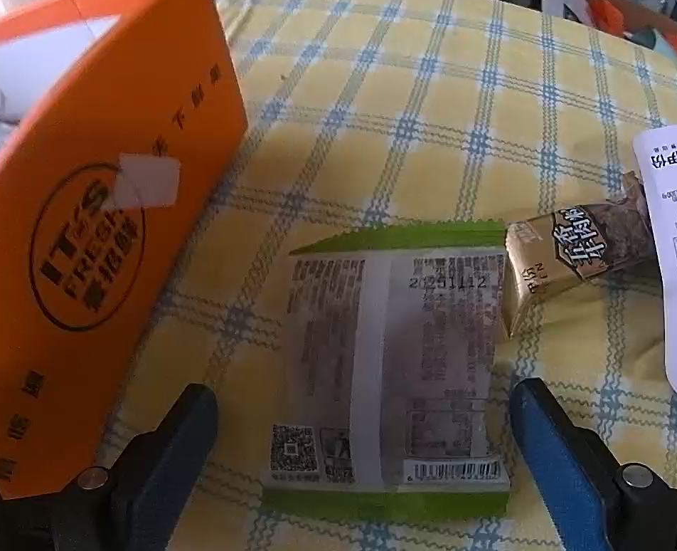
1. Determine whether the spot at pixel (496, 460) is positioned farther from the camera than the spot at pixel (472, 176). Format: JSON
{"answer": false}
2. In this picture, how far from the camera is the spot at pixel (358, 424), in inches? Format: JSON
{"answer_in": 4.0}
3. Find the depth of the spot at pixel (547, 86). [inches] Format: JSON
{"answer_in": 6.8}
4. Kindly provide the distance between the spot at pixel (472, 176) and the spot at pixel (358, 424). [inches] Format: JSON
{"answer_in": 3.9}
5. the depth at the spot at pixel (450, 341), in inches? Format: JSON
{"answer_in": 4.1}
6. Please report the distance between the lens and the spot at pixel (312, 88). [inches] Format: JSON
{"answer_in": 7.2}
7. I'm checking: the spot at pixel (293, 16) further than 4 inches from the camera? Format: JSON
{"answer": true}
